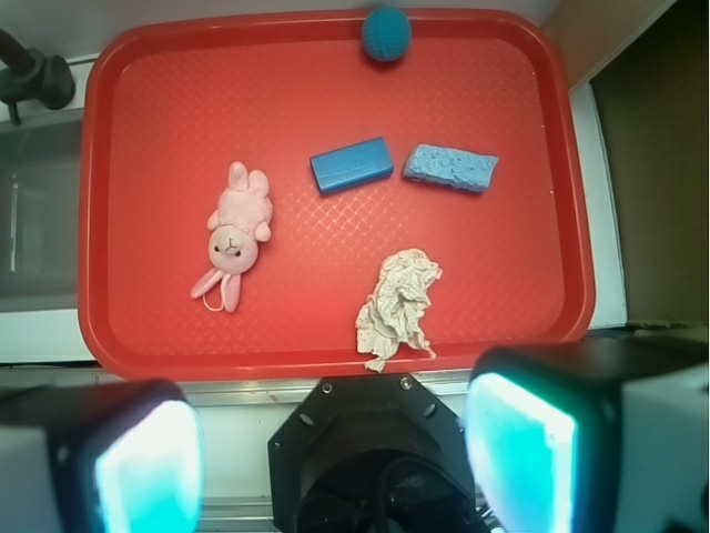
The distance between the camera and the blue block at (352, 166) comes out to 0.292 m.
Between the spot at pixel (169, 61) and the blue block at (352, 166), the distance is 0.193 m.
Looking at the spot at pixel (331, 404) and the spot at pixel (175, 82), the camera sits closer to the spot at pixel (331, 404).
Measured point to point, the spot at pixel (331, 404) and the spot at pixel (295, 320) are 0.070 m apart.
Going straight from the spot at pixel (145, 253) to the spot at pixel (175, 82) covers 0.152 m.
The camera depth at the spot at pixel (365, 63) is 0.316 m.
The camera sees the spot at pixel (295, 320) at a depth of 0.292 m.
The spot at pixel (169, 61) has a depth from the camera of 0.313 m.
